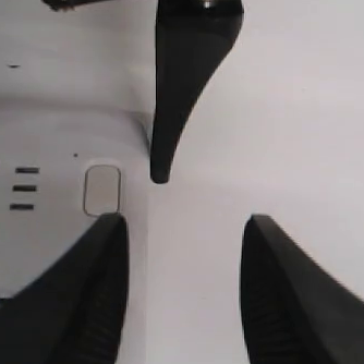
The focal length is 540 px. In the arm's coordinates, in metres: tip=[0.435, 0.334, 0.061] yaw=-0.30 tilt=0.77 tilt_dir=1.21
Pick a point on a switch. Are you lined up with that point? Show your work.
Switch: at (102, 191)
Going straight down, the gripper lands at: (165, 312)
Error right in the picture ≈ -0.024 m
Error up in the picture ≈ 0.036 m
Picture right, in the arm's axes = (cos(yaw), sin(yaw)) = (cos(-0.30), sin(-0.30)) = (0.955, -0.296)
Picture up, in the arm's axes = (-sin(yaw), cos(yaw)) = (0.296, 0.955)
Move = error right × picture right + error up × picture up = -0.024 × (0.955, -0.296) + 0.036 × (0.296, 0.955) = (-0.012, 0.041) m
Goal = tip + move = (0.435, 0.334) + (-0.012, 0.041) = (0.423, 0.375) m
Length of the move = √((-0.012)² + 0.041²) = 0.043 m
Lined up (within 0.02 m)? 0.043 ≥ 0.02, so no
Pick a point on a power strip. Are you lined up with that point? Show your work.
Power strip: at (17, 240)
Going straight down, the gripper lands at: (165, 312)
Error right in the picture ≈ -0.049 m
Error up in the picture ≈ 0.018 m
Picture right, in the arm's axes = (cos(yaw), sin(yaw)) = (cos(-0.30), sin(-0.30)) = (0.955, -0.296)
Picture up, in the arm's axes = (-sin(yaw), cos(yaw)) = (0.296, 0.955)
Move = error right × picture right + error up × picture up = -0.049 × (0.955, -0.296) + 0.018 × (0.296, 0.955) = (-0.041, 0.032) m
Goal = tip + move = (0.435, 0.334) + (-0.041, 0.032) = (0.394, 0.366) m
Length of the move = √((-0.041)² + 0.032²) = 0.052 m
Lined up (within 0.02 m)? 0.052 ≥ 0.02, so no
